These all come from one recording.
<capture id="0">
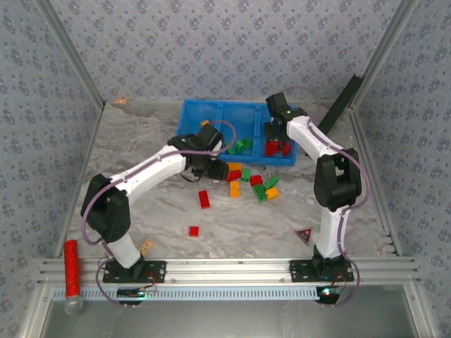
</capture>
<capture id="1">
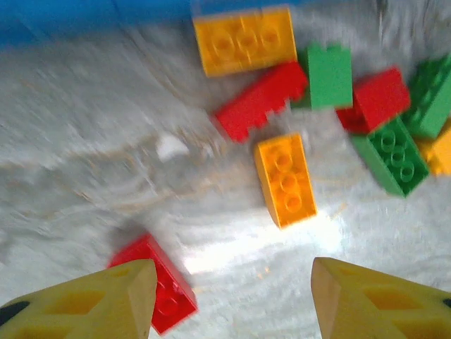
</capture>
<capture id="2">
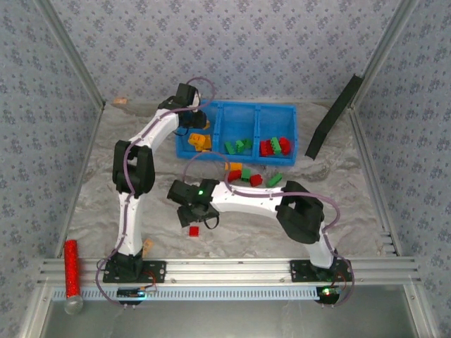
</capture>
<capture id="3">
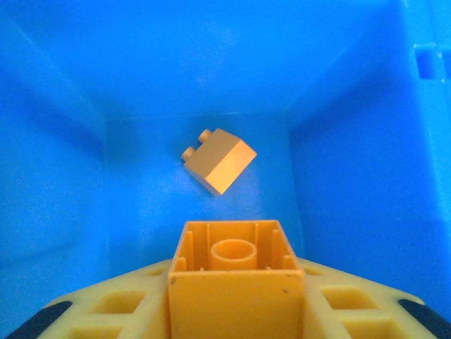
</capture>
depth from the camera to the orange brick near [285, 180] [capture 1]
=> 20.0cm.
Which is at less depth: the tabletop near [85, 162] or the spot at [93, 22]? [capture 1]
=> The spot at [93, 22].
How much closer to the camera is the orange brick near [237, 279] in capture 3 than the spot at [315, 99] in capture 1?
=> 11.9cm.
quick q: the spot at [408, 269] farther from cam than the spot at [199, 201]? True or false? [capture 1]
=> True.
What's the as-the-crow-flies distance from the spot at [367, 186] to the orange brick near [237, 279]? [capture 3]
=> 9.1cm.
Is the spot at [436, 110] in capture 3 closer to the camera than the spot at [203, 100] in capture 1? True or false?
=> True.
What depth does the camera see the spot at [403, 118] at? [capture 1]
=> 21.6cm.
